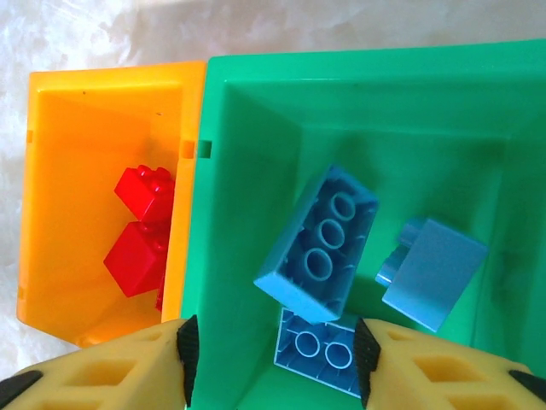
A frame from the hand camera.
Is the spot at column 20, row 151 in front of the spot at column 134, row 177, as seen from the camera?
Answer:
no
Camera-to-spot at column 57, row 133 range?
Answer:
18.7 cm
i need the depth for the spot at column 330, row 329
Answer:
16.5 cm
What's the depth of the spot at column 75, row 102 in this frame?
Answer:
18.8 cm
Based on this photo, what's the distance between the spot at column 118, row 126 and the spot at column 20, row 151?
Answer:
18.7 cm
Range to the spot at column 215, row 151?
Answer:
12.5 cm
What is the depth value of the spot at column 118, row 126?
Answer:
21.8 cm
